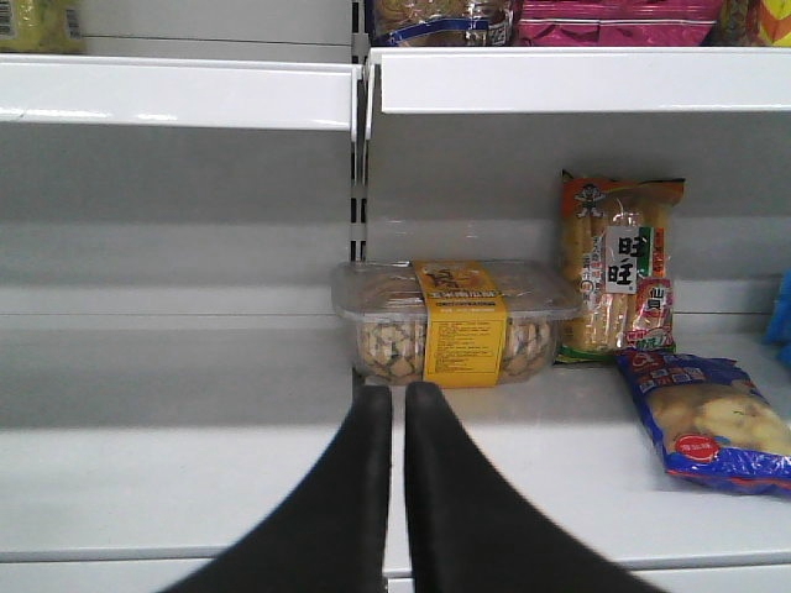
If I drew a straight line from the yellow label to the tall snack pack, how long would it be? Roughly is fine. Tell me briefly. Approximately 0.21 m.
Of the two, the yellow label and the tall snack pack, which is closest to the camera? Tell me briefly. The yellow label.
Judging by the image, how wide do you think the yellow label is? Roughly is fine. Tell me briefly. Close to 0.07 m.
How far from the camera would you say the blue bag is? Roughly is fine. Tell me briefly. Depth: 0.49 m.
